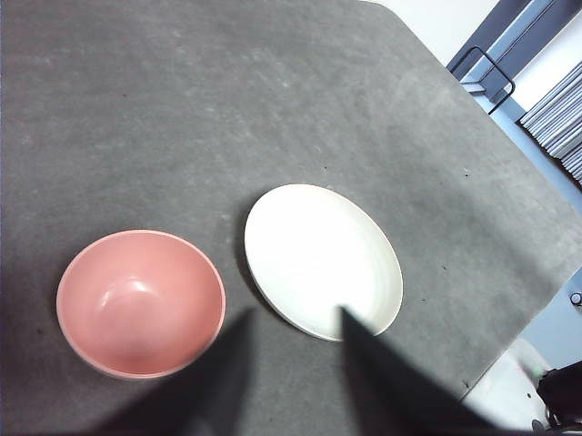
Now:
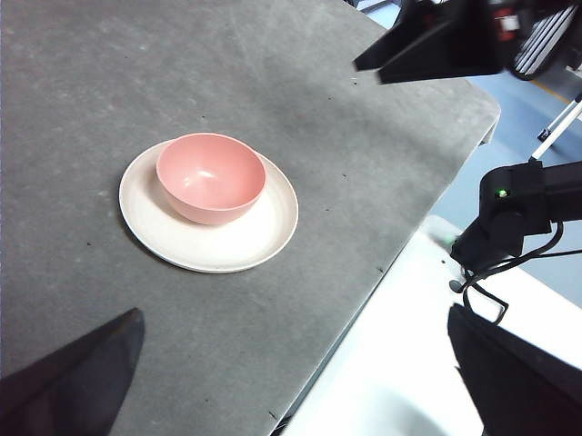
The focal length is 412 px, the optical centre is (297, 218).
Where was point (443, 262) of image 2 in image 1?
[529, 395]
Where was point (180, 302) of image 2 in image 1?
[273, 355]
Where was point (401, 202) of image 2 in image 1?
[495, 314]
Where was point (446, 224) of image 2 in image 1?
[536, 354]
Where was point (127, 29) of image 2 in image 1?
[275, 63]
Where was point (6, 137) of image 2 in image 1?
[153, 134]
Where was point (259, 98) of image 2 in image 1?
[377, 164]
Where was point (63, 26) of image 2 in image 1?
[221, 43]
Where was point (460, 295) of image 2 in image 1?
out of view
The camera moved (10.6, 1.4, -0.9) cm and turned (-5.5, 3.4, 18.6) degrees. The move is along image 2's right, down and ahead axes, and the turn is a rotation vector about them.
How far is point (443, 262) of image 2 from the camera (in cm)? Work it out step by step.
Same point in image 1: (529, 395)
Lens distortion: small
With the camera's turn undone = (529, 395) rotated by (5.5, -3.4, -18.6) degrees = (528, 272)
Parallax in x = 528 - 443 = 85 px
Pixels from centre = 528 - 297 = 231 px
Depth = (focal length * move right - pixels from centre * move ahead) / parallax = (412 * 10.6 - 231 * (-0.9)) / 85 = (4367.2 - (-207.9)) / 85 = 4575.1 / 85 = 53.8 cm
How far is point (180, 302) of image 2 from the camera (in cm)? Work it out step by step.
Same point in image 1: (273, 355)
Lens distortion: small
With the camera's turn undone = (273, 355) rotated by (5.5, -3.4, -18.6) degrees = (287, 318)
Parallax in x = 287 - 180 = 107 px
Pixels from centre = 287 - 297 = -10 px
Depth = (focal length * move right - pixels from centre * move ahead) / parallax = (412 * 10.6 - (-10) * (-0.9)) / 107 = (4367.2 - 9) / 107 = 4358.2 / 107 = 40.7 cm
